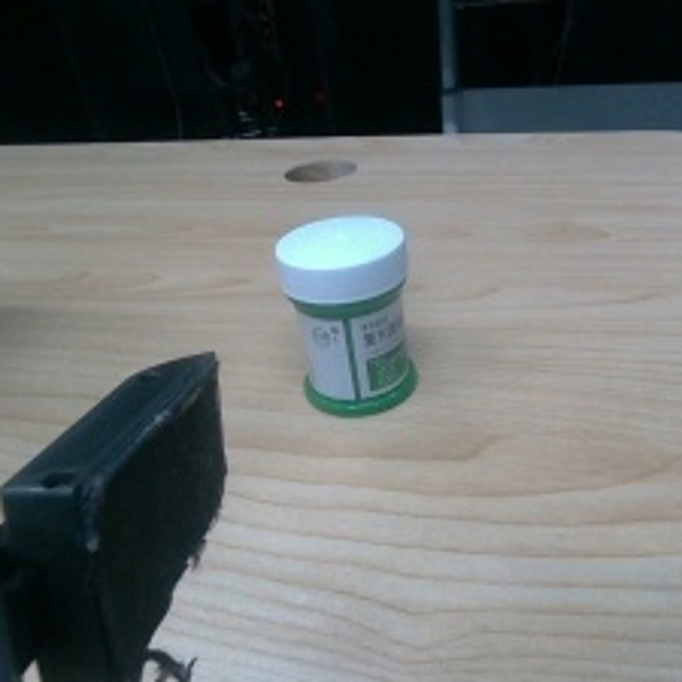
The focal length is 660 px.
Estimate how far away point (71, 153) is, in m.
0.547
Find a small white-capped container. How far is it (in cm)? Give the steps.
Position in the image: (344, 253)
Endpoints: (338, 220), (355, 413)
Size in pixels = √((355 - 338)² + (413 - 220)²) = 194 px
True size ≈ 6.3 cm
Distance = focal length × true size / size in pixels = 660 × 6.3 / 194 = 21.4 cm
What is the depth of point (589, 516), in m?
0.173
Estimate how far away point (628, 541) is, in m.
0.165
